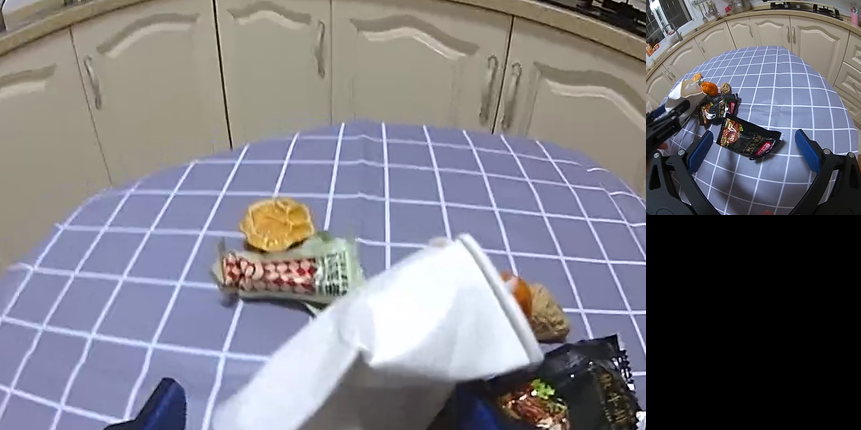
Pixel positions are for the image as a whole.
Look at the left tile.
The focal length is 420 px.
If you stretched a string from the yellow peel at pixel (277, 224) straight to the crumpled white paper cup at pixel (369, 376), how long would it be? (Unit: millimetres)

Somewhere around 132 mm.

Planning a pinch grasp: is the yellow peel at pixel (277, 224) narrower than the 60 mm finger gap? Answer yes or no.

Yes.

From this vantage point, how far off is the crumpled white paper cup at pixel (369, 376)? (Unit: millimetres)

Depth: 94 mm.

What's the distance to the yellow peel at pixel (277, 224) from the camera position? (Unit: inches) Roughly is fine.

About 8 in.

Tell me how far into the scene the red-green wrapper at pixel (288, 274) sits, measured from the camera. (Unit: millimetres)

The depth is 187 mm.

